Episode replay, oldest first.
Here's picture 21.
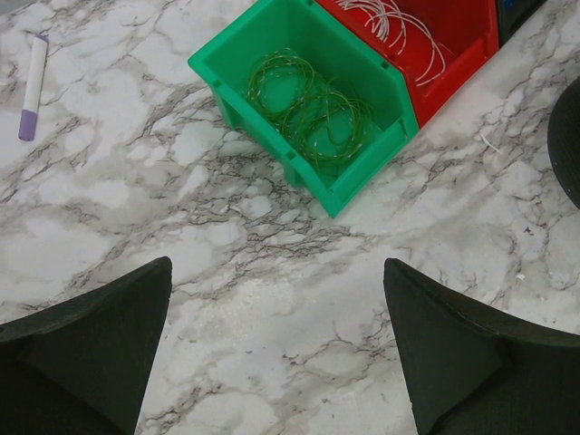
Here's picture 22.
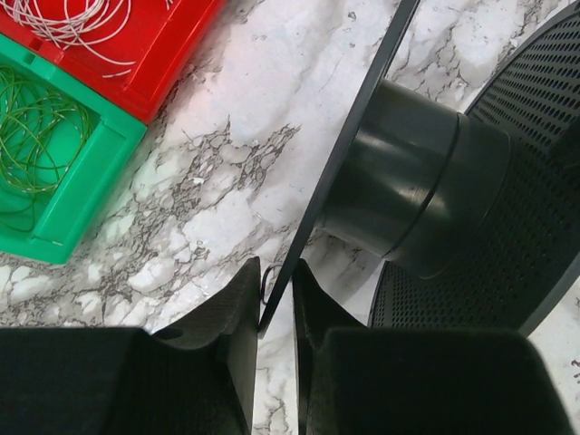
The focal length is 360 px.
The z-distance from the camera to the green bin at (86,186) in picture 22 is 25.0 cm.
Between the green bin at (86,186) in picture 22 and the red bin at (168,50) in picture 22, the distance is 11.3 cm.
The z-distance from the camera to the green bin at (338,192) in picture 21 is 31.5 cm.
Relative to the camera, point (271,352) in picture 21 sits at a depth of 33.1 cm.
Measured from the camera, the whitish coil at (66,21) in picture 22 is 27.8 cm away.
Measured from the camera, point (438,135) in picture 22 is 14.1 cm away.
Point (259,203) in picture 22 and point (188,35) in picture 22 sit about 13.4 cm from each other.
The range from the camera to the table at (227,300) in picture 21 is 34.1 cm.
